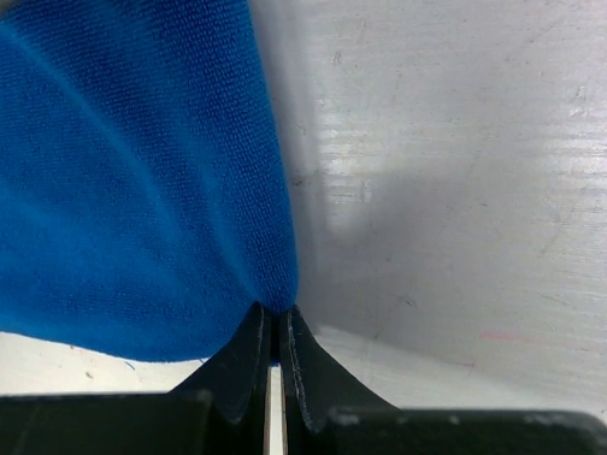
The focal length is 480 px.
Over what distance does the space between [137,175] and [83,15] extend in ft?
0.151

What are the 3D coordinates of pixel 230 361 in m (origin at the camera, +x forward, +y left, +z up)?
(0.094, 0.015, -0.027)

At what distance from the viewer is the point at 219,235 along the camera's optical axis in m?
0.144

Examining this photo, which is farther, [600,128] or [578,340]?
[578,340]

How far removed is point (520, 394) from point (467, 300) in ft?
0.114

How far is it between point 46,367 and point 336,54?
0.207 meters

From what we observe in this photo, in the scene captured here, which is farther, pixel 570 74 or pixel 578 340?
pixel 578 340

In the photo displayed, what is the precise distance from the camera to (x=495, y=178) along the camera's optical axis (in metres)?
0.118

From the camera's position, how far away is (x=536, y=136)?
0.111 meters

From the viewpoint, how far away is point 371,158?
0.415 ft

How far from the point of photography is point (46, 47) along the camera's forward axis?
0.447 feet

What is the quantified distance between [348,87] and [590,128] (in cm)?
5.5

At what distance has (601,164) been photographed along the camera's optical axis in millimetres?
109

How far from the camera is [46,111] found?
15.2cm

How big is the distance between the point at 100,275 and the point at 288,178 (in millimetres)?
90

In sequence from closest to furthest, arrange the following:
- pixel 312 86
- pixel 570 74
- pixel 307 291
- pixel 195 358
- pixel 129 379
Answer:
1. pixel 570 74
2. pixel 312 86
3. pixel 307 291
4. pixel 195 358
5. pixel 129 379

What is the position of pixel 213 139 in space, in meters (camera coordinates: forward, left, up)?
(0.130, 0.025, 0.024)

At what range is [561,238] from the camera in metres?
0.118

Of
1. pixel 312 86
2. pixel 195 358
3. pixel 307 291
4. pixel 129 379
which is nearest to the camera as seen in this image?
pixel 312 86

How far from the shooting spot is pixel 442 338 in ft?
0.461

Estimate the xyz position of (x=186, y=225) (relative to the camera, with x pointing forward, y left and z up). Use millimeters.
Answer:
(149, 37, 1)

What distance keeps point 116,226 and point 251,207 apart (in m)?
0.058
